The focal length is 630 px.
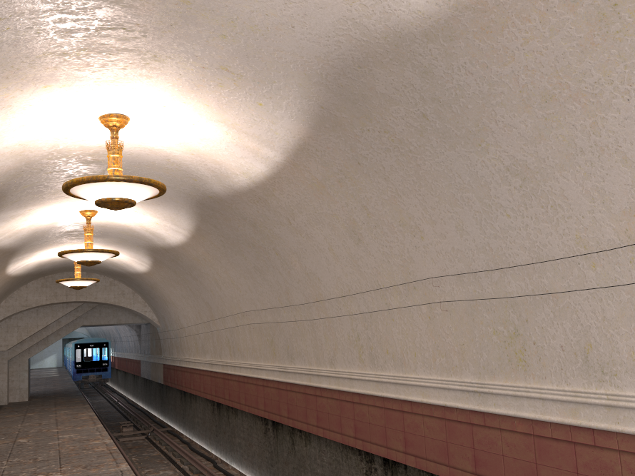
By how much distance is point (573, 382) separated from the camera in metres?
4.54

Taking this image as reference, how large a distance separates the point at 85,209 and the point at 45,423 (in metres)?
6.40

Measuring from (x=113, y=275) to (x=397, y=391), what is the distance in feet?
46.9

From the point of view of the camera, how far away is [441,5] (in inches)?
148

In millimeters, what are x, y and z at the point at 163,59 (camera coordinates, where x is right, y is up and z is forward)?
(-1263, 1457, 5168)

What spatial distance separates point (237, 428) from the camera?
1296 cm

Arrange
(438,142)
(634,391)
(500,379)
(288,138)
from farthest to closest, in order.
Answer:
(288,138) > (500,379) > (438,142) > (634,391)

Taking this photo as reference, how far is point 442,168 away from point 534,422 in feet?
6.89

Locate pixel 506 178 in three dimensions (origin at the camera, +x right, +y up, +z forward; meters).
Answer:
(1.35, 0.43, 4.54)

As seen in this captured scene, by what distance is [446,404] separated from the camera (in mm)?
5925

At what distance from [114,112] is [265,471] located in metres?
7.50

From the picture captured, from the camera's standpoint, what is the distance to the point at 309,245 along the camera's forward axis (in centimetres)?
783

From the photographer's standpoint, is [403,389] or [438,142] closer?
[438,142]

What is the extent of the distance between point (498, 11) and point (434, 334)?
332 centimetres

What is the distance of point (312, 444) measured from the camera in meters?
9.29

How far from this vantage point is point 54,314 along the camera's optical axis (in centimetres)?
1994

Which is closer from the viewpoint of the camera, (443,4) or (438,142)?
(443,4)

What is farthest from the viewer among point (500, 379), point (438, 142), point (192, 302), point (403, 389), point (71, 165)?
point (192, 302)

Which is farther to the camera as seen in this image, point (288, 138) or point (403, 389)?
point (403, 389)

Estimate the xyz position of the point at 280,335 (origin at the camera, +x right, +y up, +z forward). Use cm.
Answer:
(-60, -157, 1012)

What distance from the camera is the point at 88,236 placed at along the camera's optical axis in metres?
10.7

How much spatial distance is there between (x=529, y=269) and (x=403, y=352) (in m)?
2.26

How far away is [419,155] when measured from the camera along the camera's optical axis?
16.7 feet
